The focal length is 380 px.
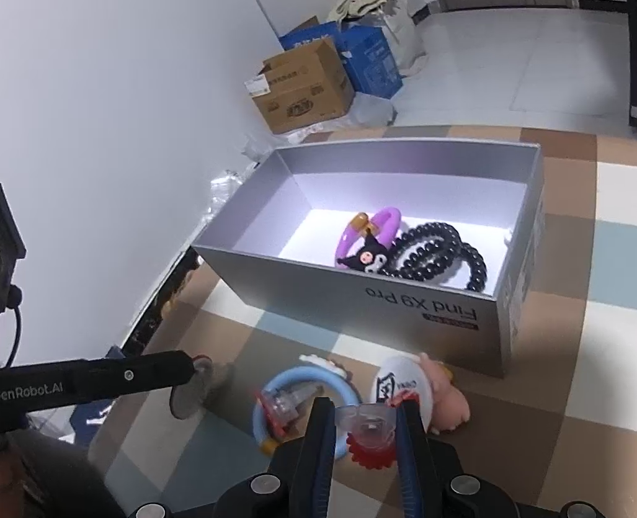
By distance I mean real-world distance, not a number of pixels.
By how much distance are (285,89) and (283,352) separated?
40.14 inches

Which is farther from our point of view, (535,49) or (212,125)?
(535,49)

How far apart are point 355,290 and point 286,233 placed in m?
0.138

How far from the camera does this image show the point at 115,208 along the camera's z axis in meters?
0.910

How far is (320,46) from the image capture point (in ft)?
3.286

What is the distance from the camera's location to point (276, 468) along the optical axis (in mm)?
82

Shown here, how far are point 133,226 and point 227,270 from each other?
2.846ft

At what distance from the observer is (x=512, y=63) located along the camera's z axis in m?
1.214

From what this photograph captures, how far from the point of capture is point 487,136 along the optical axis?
0.280 metres

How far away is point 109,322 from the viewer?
0.926 m

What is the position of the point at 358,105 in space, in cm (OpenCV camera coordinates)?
(11.2, -48.8, 113.6)

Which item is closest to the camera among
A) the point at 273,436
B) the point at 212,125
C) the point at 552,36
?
the point at 273,436

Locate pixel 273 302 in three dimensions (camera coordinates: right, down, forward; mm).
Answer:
(-28, 26, 230)

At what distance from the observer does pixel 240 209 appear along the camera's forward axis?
252 mm

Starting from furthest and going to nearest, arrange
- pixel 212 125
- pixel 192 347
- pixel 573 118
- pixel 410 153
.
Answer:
pixel 212 125 > pixel 573 118 > pixel 192 347 > pixel 410 153

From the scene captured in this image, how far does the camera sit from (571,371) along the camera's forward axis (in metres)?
0.138

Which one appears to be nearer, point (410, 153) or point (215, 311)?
point (410, 153)

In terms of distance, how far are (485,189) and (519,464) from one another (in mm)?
143

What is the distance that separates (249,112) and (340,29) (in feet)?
1.326

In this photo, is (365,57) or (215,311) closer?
(215,311)

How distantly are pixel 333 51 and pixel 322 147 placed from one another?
1010 mm

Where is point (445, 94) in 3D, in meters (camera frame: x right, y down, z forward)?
(0.423, -0.594, 1.212)

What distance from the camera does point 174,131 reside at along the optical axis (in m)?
1.004
